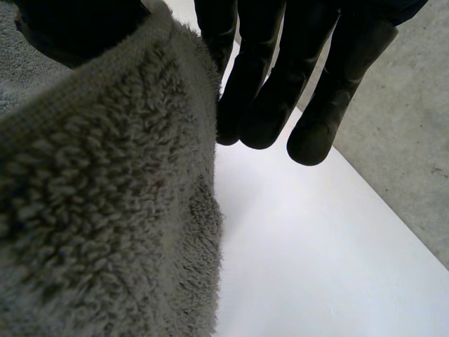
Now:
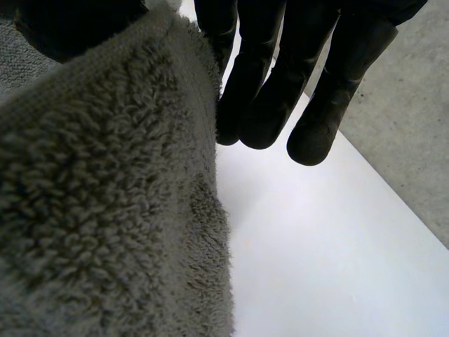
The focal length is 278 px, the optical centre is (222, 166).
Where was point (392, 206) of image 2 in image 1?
[377, 211]
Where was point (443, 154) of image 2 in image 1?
[425, 160]
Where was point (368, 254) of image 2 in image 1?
[350, 263]
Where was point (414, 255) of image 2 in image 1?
[398, 261]
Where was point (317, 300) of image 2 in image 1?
[295, 315]
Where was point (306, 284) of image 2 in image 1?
[285, 299]
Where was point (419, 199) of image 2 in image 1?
[403, 203]
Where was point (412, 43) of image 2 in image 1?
[393, 50]
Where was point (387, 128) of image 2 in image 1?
[371, 133]
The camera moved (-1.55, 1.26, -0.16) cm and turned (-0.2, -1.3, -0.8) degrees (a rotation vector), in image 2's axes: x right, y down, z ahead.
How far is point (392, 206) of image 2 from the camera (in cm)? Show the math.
Match in image 1: (377, 211)
Lens distortion: small
With the camera's turn undone = (377, 211) rotated by (0.2, 1.3, 0.8) degrees = (385, 213)
Parallax in x = 385 - 392 = -7 px, too small to triangulate
Estimated depth ~ 48.8 cm
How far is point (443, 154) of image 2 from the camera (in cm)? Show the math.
Match in image 1: (425, 160)
Lens distortion: small
With the camera's turn undone = (425, 160) rotated by (0.2, 1.3, 0.8) degrees = (435, 162)
Parallax in x = 435 - 443 = -8 px, too small to triangulate
Estimated depth ~ 49.0 cm
